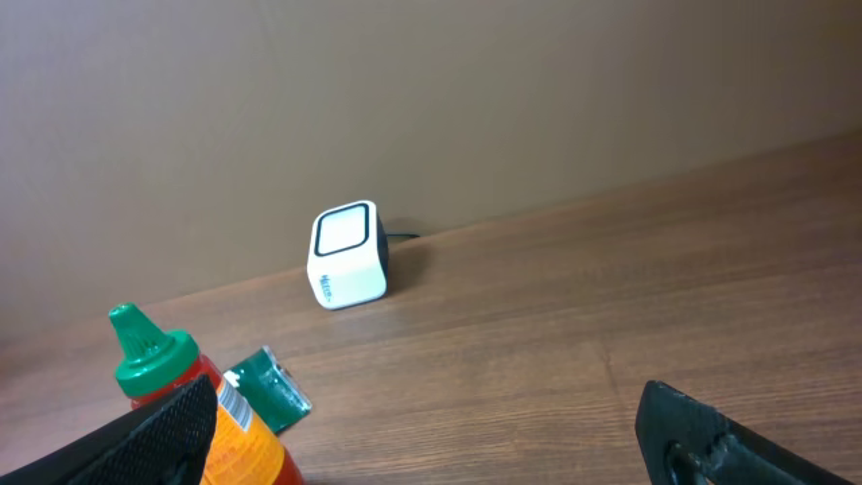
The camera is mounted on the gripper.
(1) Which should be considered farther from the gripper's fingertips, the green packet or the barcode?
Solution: The green packet
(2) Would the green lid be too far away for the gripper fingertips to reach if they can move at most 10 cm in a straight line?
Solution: Yes
